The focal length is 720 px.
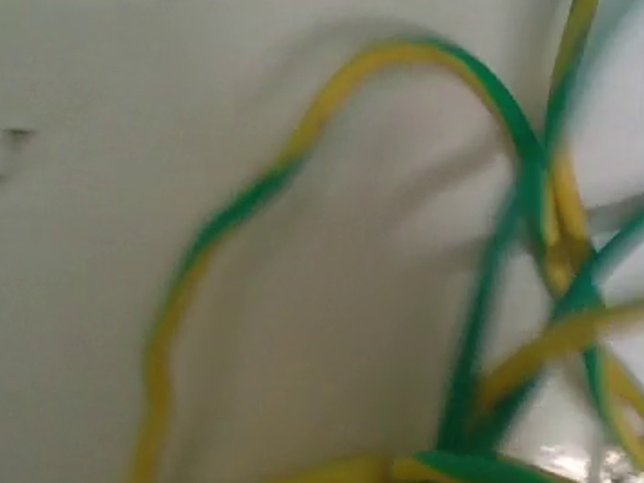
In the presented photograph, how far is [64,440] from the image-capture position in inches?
3.56

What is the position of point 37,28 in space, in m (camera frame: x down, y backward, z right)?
(-0.024, -0.084, -0.031)

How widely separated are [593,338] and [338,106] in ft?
0.147

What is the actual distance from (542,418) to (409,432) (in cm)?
1.8

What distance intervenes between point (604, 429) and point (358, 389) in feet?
0.111

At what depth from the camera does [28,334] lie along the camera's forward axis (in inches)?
3.48

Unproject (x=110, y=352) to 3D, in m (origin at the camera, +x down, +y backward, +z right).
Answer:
(0.013, -0.089, -0.025)

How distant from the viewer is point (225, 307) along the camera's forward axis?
0.089 meters

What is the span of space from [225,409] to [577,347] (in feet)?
0.149

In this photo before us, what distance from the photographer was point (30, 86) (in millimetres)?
84

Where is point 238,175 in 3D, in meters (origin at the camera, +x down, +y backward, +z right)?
(-0.008, -0.087, -0.010)

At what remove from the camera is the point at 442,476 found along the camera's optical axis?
8.4 cm

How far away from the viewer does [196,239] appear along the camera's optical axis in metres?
0.088

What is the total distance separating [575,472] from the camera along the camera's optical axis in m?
0.094

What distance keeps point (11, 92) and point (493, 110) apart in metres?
0.056

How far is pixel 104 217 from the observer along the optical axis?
87 millimetres

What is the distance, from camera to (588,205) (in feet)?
0.293

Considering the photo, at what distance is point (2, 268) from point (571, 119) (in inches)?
2.76
